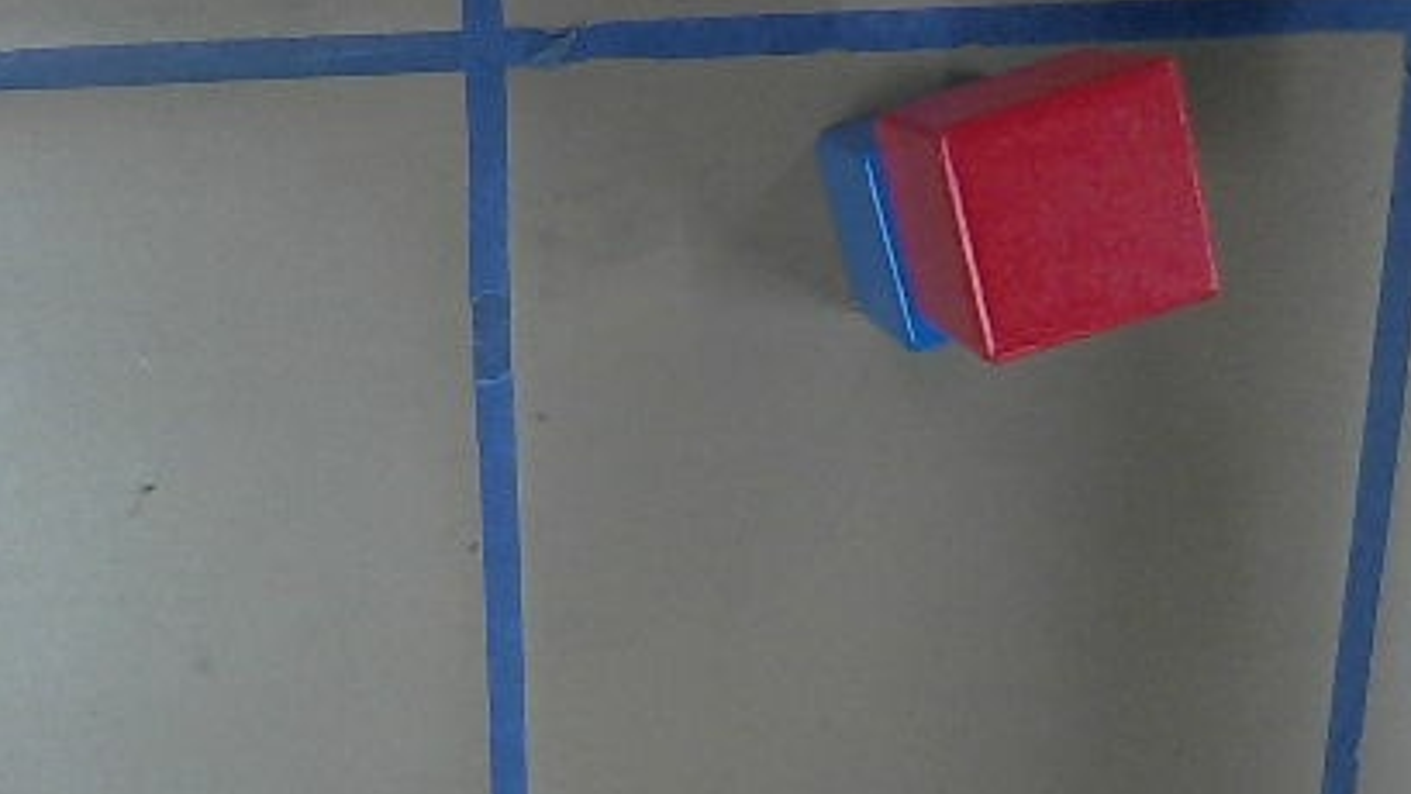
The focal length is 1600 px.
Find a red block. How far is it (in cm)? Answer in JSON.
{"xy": [1047, 188], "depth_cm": 32.7}
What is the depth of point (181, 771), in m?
0.452
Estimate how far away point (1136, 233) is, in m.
0.330
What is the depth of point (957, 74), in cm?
40.5
